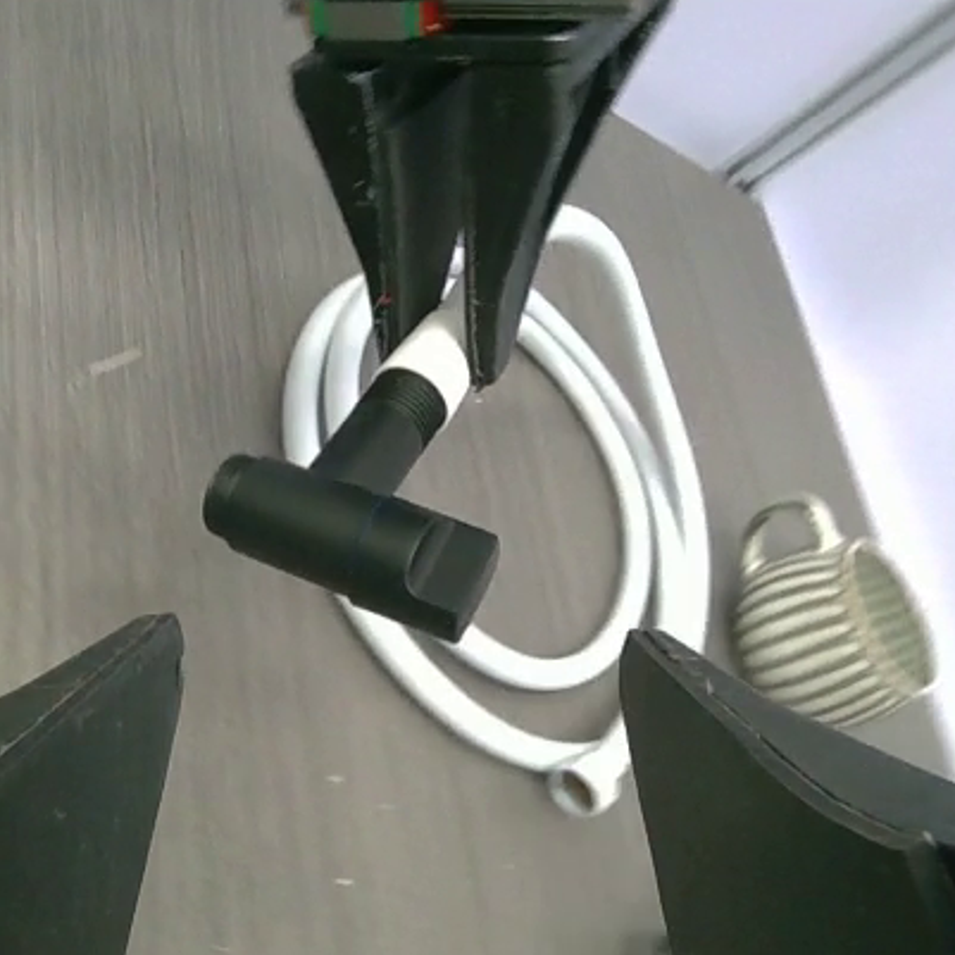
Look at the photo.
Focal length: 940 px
Measured at the fingertips, my distance to the black T-shaped fitting @ (351, 539) is 46 millimeters.
